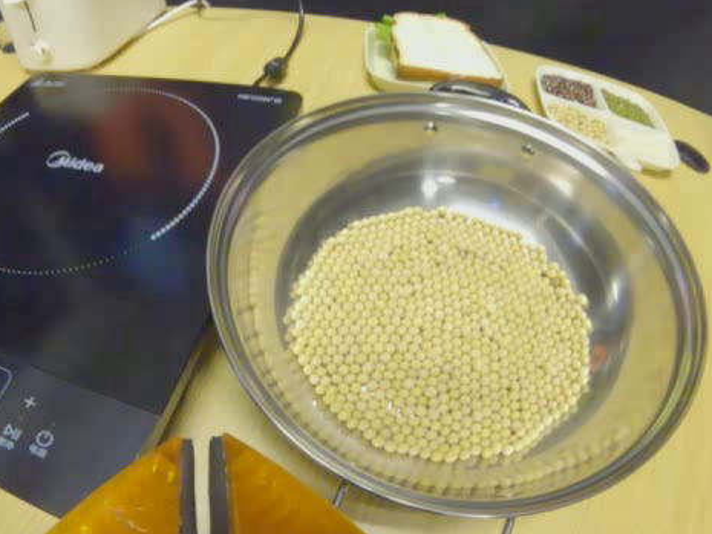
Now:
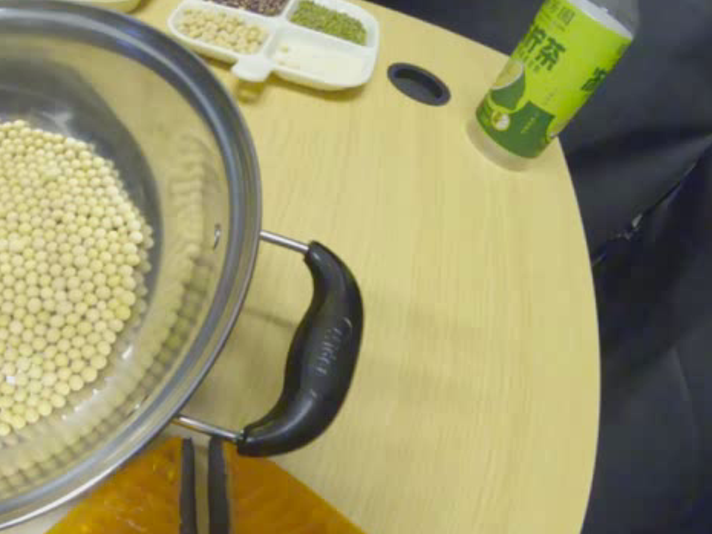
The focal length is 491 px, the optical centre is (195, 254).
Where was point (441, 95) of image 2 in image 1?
[704, 164]
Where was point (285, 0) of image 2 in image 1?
[591, 90]
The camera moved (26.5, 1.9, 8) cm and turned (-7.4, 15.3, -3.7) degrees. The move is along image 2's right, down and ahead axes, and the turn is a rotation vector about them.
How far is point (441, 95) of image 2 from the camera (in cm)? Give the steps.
Same point in image 1: (704, 164)
Lens distortion: too large to triangulate
Depth ≈ 34.5 cm
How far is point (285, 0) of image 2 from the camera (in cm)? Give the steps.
Same point in image 1: (591, 90)
Lens distortion: too large to triangulate
Depth ≈ 38.5 cm
